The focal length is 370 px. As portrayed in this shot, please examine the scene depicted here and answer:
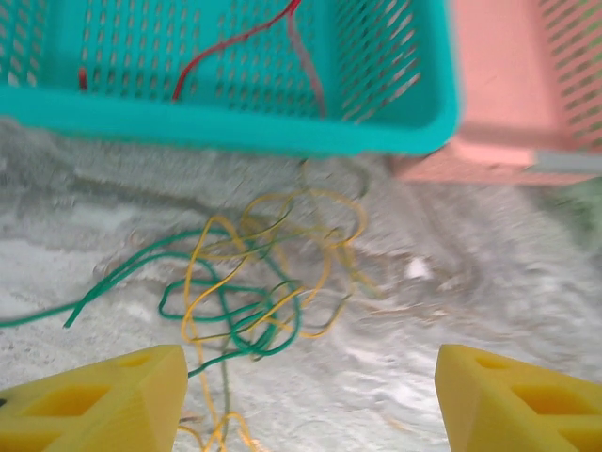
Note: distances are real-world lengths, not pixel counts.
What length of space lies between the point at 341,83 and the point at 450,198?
131mm

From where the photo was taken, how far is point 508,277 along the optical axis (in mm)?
311

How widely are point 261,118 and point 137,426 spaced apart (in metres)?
0.125

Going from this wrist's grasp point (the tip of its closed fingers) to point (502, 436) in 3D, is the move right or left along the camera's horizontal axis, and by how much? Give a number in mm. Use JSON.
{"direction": "right", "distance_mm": 33}

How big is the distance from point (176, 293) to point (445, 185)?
22.9cm

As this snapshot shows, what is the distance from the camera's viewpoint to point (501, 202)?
326mm

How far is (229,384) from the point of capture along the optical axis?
231 mm

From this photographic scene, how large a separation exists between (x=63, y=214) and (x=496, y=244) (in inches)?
12.83

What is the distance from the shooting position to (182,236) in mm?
242

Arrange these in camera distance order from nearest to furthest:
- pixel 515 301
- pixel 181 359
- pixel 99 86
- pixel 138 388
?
pixel 138 388 → pixel 181 359 → pixel 99 86 → pixel 515 301

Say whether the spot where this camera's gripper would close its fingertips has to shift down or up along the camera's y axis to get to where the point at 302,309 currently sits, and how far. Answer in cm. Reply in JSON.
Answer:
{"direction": "down", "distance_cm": 2.2}

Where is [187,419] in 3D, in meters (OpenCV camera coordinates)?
(-0.071, 0.116, 0.221)

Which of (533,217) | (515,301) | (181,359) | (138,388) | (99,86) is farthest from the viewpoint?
(533,217)

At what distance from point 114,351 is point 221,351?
6.3 centimetres

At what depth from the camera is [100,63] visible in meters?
0.249

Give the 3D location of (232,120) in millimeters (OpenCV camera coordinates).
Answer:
(-31, -45, 157)

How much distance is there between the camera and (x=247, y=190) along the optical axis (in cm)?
26.2

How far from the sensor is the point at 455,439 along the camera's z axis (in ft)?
0.272

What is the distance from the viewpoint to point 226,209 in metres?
0.255

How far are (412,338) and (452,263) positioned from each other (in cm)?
7.1

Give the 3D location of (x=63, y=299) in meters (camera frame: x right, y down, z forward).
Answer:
(-0.143, 0.043, 0.216)

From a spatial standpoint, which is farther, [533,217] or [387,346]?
[533,217]

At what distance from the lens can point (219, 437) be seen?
22.3 cm

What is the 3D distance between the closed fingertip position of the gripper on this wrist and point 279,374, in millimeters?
162

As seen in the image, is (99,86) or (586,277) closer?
(99,86)

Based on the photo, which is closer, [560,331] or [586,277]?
[560,331]

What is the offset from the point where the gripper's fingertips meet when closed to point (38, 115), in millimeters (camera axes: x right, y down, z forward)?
(-102, -77, 45)
